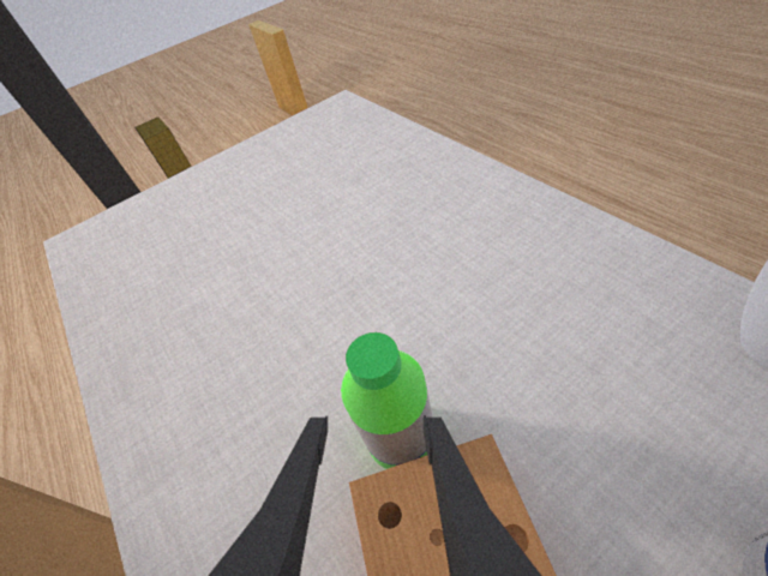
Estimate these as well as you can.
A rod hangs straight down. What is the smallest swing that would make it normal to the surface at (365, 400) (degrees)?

roughly 60°

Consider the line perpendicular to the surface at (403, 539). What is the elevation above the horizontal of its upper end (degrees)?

roughly 90°

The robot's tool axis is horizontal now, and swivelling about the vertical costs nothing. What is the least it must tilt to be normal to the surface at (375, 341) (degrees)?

roughly 90°

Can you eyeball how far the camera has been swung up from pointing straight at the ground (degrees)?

roughly 42°

